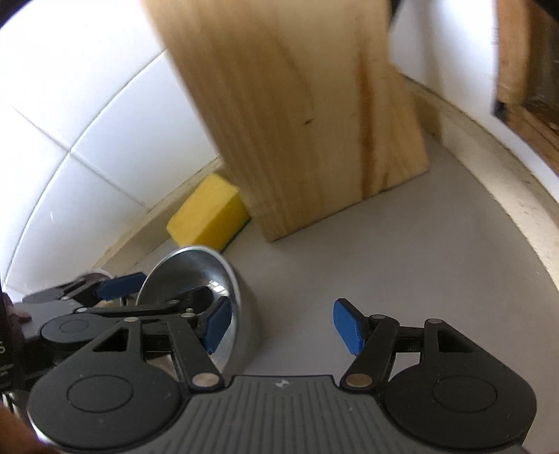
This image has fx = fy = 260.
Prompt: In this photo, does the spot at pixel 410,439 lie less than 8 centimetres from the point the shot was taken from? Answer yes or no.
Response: yes

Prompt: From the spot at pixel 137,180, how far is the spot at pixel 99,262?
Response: 153 millimetres

